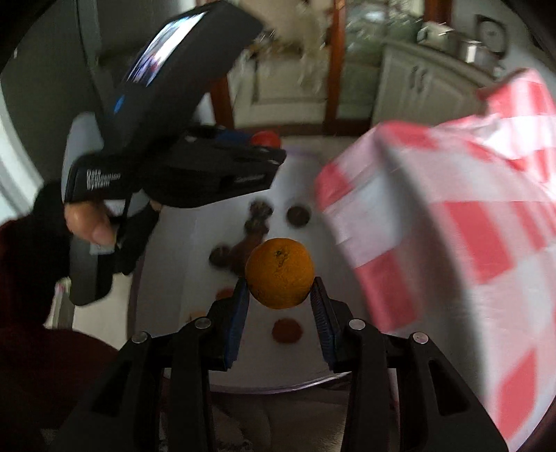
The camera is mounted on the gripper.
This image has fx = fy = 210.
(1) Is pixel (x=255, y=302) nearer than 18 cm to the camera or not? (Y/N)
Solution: N.
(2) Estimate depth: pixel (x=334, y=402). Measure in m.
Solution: Approximately 0.16 m.
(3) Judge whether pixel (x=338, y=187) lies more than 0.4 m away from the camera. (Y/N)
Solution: N.
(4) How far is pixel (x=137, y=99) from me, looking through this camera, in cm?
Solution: 7 cm or so.
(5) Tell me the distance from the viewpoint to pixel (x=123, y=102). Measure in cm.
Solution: Roughly 7 cm from the viewpoint.
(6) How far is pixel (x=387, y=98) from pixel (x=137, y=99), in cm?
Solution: Best guess: 136 cm.
